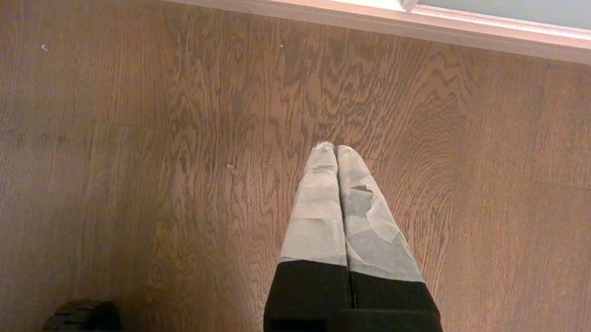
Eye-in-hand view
the wooden floor @ (132,140) camera distance (inches):
24
point (78,79) camera range (inches):
23
3D distance between the wooden floor @ (132,140) and point (122,256) (inches):
9
point (18,268) → point (70,247) length (inches):
4
depth reading for point (10,135) (inches):
24
point (48,123) z-depth (inches):
23
depth of point (388,159) (inches):
24
